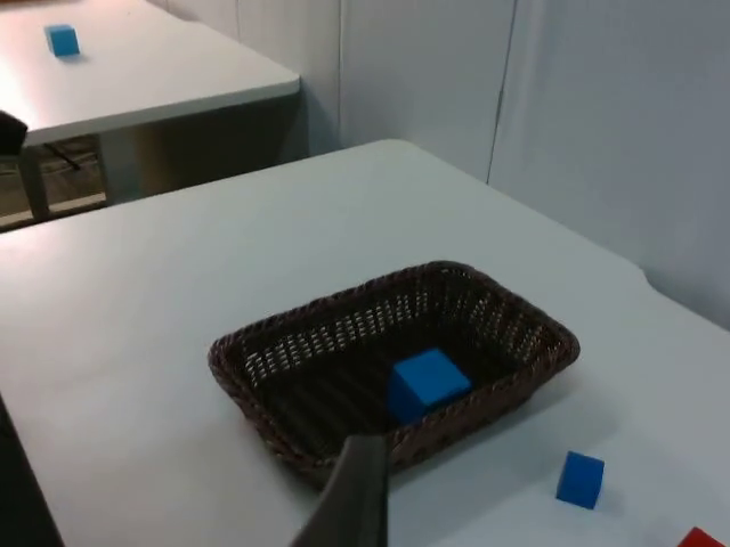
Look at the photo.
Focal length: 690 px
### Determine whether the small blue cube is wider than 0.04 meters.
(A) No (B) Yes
(B)

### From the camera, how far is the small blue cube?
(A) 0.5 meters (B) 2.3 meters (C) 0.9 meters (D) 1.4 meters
(D)

